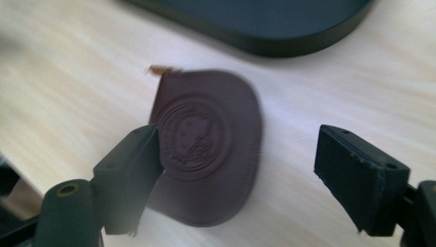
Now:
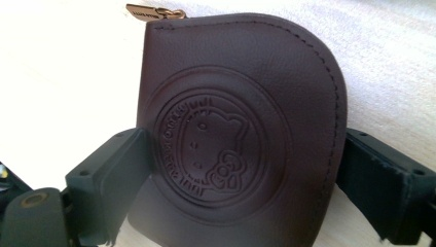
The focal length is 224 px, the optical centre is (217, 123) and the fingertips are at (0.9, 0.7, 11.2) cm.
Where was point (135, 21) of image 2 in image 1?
[152, 79]
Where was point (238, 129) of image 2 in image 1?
[208, 123]
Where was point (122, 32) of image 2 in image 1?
[143, 85]
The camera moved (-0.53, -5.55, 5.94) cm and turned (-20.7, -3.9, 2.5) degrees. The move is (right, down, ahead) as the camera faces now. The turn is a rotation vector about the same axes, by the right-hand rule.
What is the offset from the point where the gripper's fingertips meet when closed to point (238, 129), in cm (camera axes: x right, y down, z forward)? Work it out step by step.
In image 1: (208, 123)
Lens distortion: small
Without the rotation = (208, 123) rotated by (20.7, 3.9, -2.5) degrees = (221, 38)
Disparity in y = 38 - 129 = -91 px
Pixels from centre = 38 - 123 = -85 px
Depth = (focal length · move down - pixels from centre · move ahead) / disparity = (224 · (-5.55) - (-85) · 5.94) / (-91) = (-1243.2 - (-504.9)) / (-91) = -738.3 / (-91) = 8.1 cm
Right of the camera = (x - centre x) · depth / focal length = (238 - 217) · 8.1 / 224 = 0.8 cm
Down from the camera = (y - centre y) · depth / focal length = (129 - 123) · 8.1 / 224 = 0.2 cm
From the fingertips = (right, down, depth) - fingertips = (0.8, 0.2, 8.1) - (0.9, 0.7, 11.2) = (-0.1, -0.5, -3.1) cm
Between the fingers? maybe
